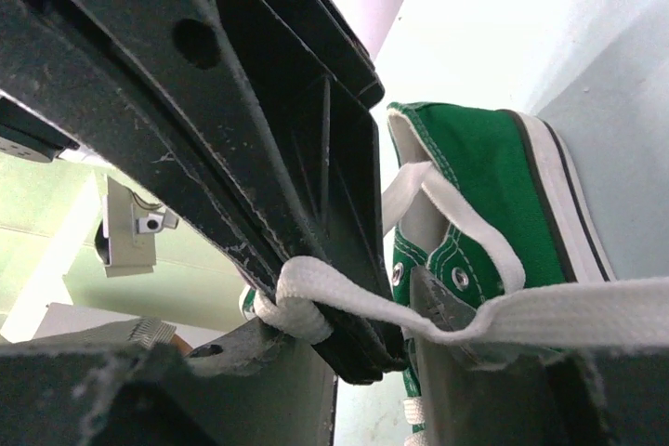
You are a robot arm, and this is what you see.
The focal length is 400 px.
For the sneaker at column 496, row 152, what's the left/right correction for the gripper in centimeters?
right: 5.6 cm
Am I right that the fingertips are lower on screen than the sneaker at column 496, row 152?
yes
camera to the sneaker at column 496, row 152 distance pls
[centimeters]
17.3 cm
